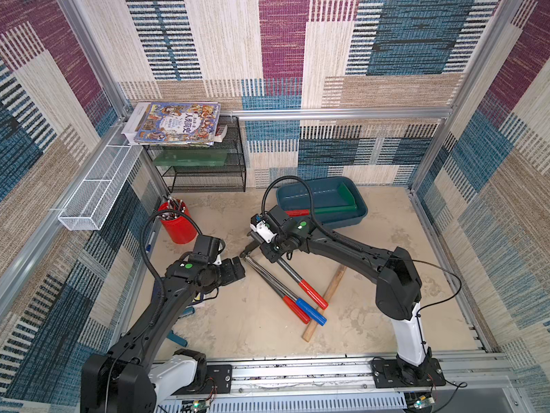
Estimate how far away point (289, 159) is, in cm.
116.0
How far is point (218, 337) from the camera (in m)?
0.822
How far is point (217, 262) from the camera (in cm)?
74.6
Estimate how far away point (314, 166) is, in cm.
119.3
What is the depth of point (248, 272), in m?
0.961
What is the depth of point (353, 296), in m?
0.908
